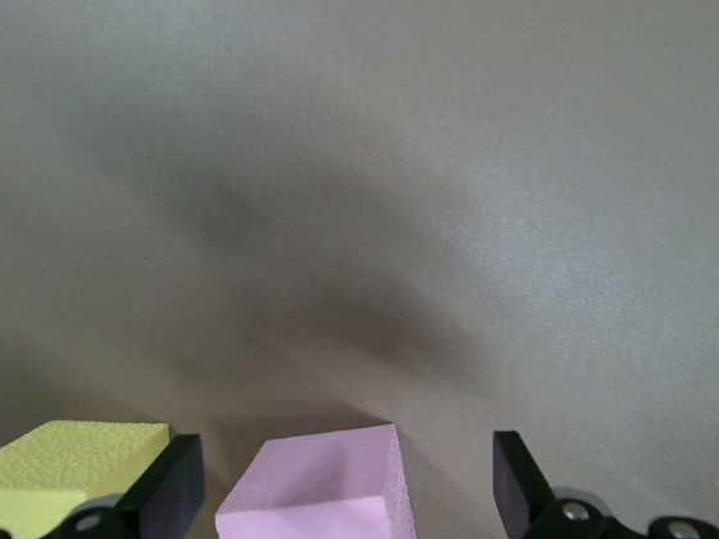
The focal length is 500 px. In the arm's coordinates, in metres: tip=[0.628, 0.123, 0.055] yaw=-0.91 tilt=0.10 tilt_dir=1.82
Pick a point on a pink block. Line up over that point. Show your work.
Pink block: pixel (316, 501)
Where the gripper would land: (367, 382)
Offset right in the picture: about -0.012 m
Offset up in the picture: about -0.025 m
Picture right, in the arm's axes = (cos(yaw), sin(yaw)) = (cos(-0.91), sin(-0.91)) = (0.614, -0.790)
Picture up, in the arm's axes = (-sin(yaw), cos(yaw)) = (0.790, 0.614)
Move = offset right * picture right + offset up * picture up = -0.012 * (0.614, -0.790) + (-0.025) * (0.790, 0.614) = (-0.027, -0.006) m
New position = tip + move = (0.628, 0.123) + (-0.027, -0.006) = (0.601, 0.117) m
Distance to move = sqrt((-0.027)^2 + (-0.006)^2) = 0.028 m
Already lined up (within 0.02 m)? 0.028 >= 0.02, so no
